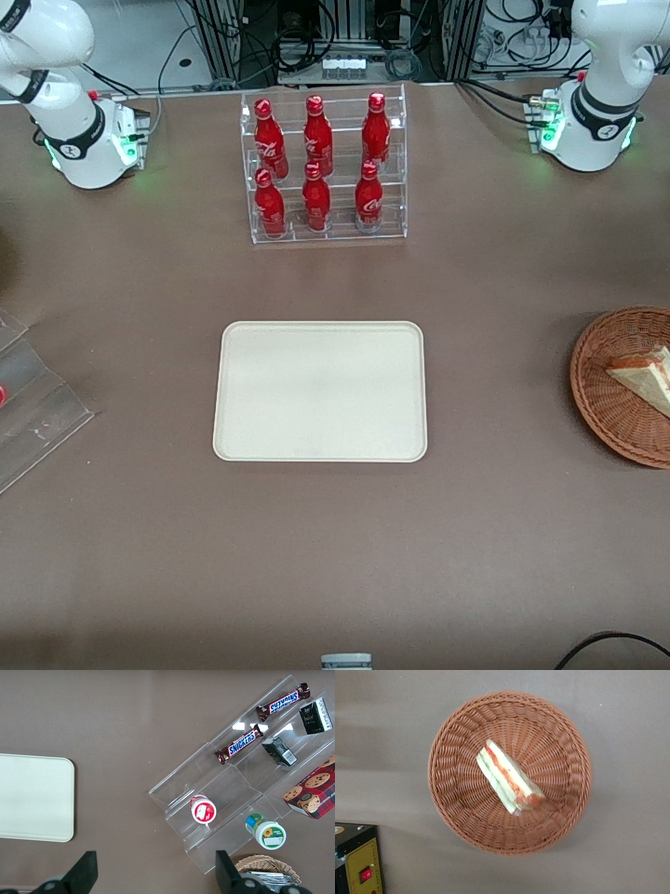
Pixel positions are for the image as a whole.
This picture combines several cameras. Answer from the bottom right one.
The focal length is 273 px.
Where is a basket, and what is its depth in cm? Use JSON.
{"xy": [453, 812], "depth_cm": 52.3}
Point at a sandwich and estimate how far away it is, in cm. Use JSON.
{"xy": [509, 777], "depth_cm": 44.1}
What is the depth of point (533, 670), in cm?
48.3
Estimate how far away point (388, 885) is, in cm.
61.7
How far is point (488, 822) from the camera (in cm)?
55.4
